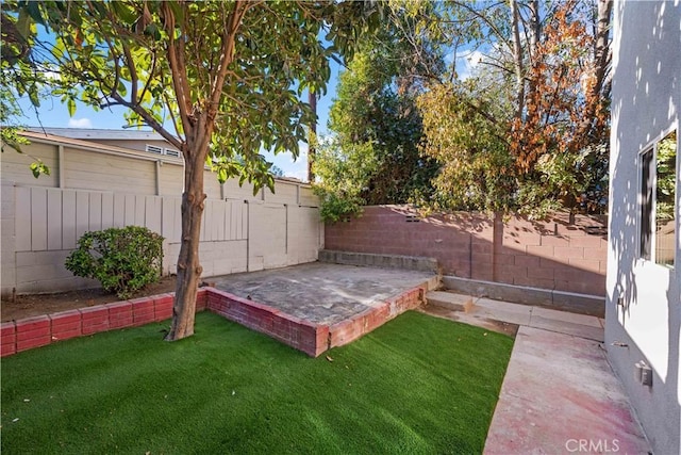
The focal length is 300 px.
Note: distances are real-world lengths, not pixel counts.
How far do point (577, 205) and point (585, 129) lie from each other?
4.79ft

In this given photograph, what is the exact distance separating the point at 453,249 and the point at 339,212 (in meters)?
3.36

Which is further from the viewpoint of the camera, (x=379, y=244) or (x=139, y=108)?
(x=379, y=244)

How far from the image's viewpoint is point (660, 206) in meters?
2.51

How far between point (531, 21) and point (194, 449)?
921 centimetres

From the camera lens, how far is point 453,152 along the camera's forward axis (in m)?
6.62

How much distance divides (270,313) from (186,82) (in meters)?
2.96

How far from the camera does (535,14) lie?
6.51m

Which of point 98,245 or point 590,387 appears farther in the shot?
point 98,245

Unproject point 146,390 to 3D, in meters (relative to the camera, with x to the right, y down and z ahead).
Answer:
(-1.69, 1.42, 2.59)

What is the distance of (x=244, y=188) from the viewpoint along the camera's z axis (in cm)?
752

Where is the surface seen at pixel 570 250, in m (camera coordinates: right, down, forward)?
(4.68, 0.48, 6.05)

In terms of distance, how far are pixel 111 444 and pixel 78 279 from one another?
12.9 ft

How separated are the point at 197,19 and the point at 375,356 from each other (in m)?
4.53

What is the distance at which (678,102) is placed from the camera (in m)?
2.07

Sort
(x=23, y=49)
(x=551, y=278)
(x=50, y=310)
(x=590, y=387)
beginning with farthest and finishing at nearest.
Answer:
(x=551, y=278) → (x=50, y=310) → (x=590, y=387) → (x=23, y=49)

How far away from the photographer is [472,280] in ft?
22.8

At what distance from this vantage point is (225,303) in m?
4.52

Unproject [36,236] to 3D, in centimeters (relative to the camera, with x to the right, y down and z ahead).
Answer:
(-455, 13, 446)

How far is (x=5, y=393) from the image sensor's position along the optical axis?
2.44 metres

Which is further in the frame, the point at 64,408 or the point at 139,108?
the point at 139,108

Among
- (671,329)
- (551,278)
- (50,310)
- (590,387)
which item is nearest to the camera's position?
(671,329)

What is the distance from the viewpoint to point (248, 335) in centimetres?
383
